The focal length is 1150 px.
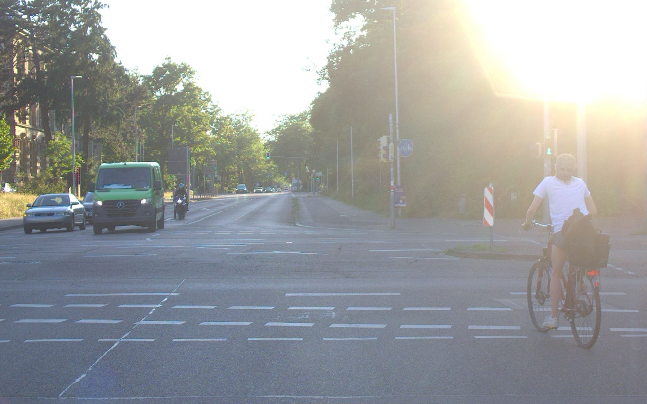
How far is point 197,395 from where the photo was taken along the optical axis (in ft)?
27.4

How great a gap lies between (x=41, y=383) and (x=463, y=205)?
122 feet

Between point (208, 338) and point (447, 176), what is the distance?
3464cm

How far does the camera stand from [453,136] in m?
45.0

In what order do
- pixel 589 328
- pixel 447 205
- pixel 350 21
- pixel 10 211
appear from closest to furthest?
pixel 589 328 < pixel 447 205 < pixel 350 21 < pixel 10 211

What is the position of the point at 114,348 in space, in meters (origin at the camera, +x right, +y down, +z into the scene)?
(-1.90, 1.38, 10.59)

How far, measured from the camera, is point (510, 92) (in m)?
50.1

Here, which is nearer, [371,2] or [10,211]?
[371,2]

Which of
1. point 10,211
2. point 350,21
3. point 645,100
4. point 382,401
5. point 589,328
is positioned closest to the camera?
point 382,401

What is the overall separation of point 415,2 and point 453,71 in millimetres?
5099

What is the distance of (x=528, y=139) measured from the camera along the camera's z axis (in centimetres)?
4323

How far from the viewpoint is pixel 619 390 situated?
861 cm

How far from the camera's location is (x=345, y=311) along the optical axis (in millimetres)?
13619

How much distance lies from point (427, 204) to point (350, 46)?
446 inches

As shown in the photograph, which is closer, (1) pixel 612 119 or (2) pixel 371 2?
(1) pixel 612 119

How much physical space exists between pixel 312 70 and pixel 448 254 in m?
29.8

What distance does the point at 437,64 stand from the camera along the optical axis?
50.6 metres

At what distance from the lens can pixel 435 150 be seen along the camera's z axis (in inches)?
1854

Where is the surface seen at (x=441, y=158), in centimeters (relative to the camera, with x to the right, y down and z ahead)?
(489, -162, 4693)

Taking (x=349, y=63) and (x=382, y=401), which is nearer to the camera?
(x=382, y=401)

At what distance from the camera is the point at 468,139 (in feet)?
148

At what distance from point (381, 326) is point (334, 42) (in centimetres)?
4394

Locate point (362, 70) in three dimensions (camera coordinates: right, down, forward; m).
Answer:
(1.80, -5.52, 50.44)
